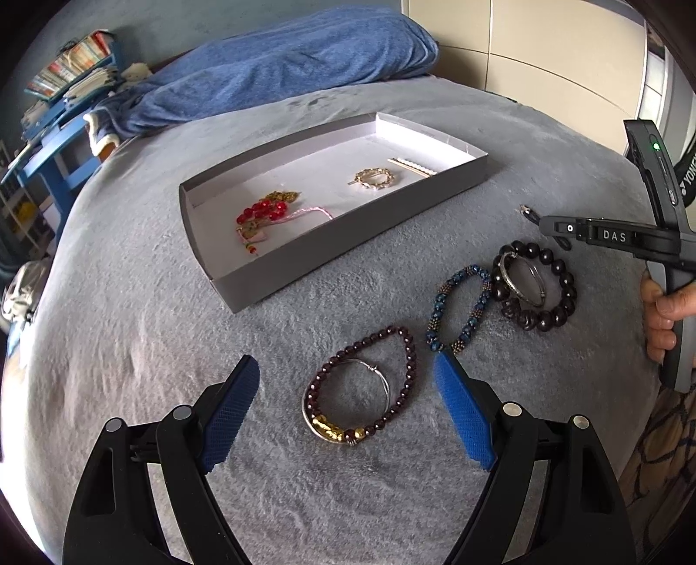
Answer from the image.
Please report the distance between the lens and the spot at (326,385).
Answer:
around 14.0 centimetres
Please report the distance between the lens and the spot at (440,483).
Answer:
around 9.8 centimetres
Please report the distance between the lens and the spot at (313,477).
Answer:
around 10.6 centimetres
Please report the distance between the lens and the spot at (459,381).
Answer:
around 8.8 centimetres
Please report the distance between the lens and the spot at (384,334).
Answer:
around 15.6 centimetres
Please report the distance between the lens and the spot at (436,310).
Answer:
around 16.0 centimetres
